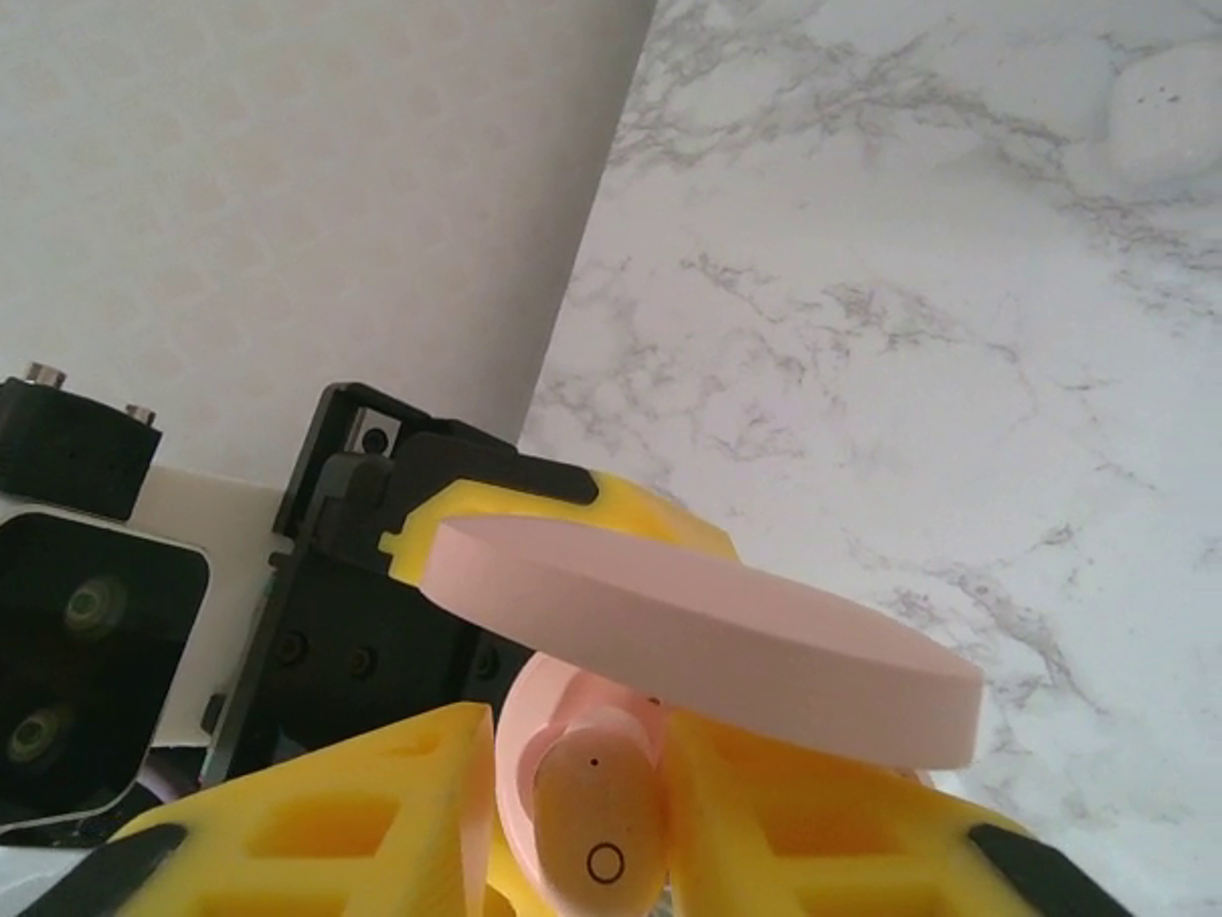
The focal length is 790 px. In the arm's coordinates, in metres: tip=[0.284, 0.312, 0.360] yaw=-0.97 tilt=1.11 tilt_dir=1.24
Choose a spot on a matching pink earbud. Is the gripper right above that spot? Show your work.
Matching pink earbud: at (591, 837)
Spot straight below the gripper: (586, 731)
Error right in the image ≈ 0.007 m
Error up in the image ≈ -0.010 m
Image right, in the arm's axes = (cos(yaw), sin(yaw)) = (cos(-0.97), sin(-0.97)) = (0.565, -0.825)
Image up, in the arm's axes = (-sin(yaw), cos(yaw)) = (0.825, 0.565)
Move = error right × image right + error up × image up = 0.007 × (0.565, -0.825) + (-0.010) × (0.825, 0.565) = (-0.004, -0.011) m
Goal = tip + move = (0.284, 0.312) + (-0.004, -0.011) = (0.280, 0.301) m
Length of the move = √((-0.004)² + (-0.011)²) = 0.012 m
Lined up (within 0.02 m)? 0.012 < 0.02, so yes
